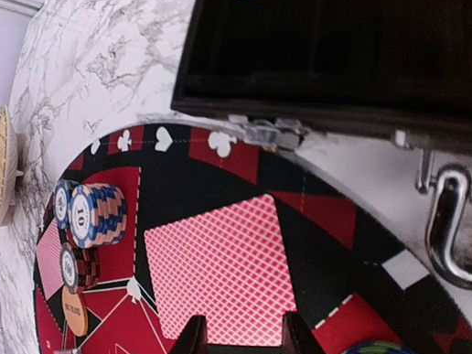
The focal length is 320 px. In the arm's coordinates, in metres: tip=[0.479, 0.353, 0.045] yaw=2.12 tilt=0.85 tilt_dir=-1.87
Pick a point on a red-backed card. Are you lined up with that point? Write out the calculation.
Red-backed card: pixel (219, 268)
Going straight down, the gripper lands at: (287, 306)
Gap right in the image ≈ -0.036 m
Gap up in the image ≈ 0.012 m
Image right, in the arm's axes = (cos(yaw), sin(yaw)) = (cos(2.12), sin(2.12)) = (-0.522, 0.853)
Image up, in the arm's axes = (-sin(yaw), cos(yaw)) = (-0.853, -0.522)
Move = gap right × image right + gap up × image up = -0.036 × (-0.522, 0.853) + 0.012 × (-0.853, -0.522) = (0.009, -0.037) m
Goal = tip + move = (0.479, 0.353) + (0.009, -0.037) = (0.488, 0.316) m
Length of the move = √(0.009² + (-0.037)²) = 0.038 m
Lined up (within 0.02 m)? 0.038 ≥ 0.02, so no
